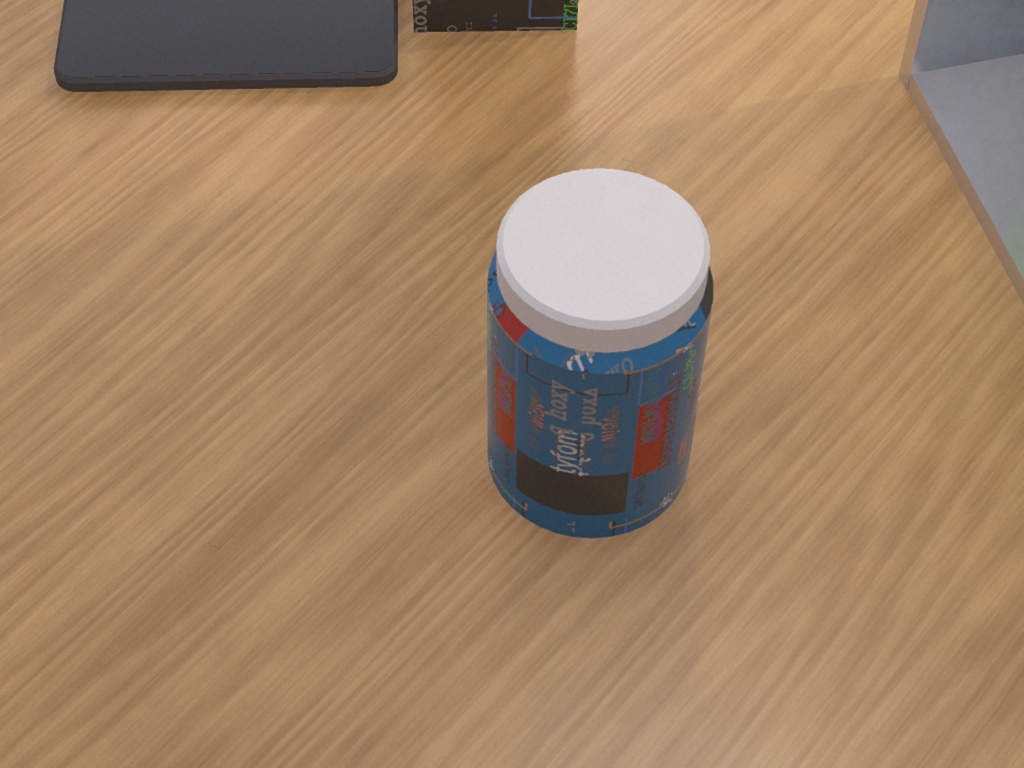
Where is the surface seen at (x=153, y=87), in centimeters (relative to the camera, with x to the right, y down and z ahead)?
(-15.0, -12.4, 79.5)

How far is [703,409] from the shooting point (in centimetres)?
70.2

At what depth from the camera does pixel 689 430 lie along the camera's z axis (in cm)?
64.4

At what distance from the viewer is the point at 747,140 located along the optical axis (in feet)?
2.58

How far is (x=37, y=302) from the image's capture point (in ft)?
2.39

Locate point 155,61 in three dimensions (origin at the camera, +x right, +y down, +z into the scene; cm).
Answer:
(-15.0, -13.5, 79.8)

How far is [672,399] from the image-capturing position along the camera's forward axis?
610mm

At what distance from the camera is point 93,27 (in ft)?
2.66

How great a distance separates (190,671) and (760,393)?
0.23m

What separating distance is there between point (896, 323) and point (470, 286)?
0.538 feet

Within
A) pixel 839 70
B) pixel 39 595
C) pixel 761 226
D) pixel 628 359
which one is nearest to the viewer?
pixel 628 359

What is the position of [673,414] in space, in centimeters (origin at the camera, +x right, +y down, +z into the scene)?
(5.3, 1.0, 61.9)

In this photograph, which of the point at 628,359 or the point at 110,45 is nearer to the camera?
the point at 628,359

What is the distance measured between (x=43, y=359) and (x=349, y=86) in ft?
0.59

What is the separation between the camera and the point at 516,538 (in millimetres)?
668

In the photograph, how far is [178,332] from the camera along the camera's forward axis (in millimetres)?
721

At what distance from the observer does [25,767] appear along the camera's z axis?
2.013ft

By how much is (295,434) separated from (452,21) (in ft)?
0.72

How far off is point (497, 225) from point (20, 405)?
0.20 metres

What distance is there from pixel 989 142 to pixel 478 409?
243 millimetres

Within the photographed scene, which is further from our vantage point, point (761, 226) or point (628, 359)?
point (761, 226)

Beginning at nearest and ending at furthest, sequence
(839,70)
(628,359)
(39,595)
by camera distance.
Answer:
(628,359) < (39,595) < (839,70)
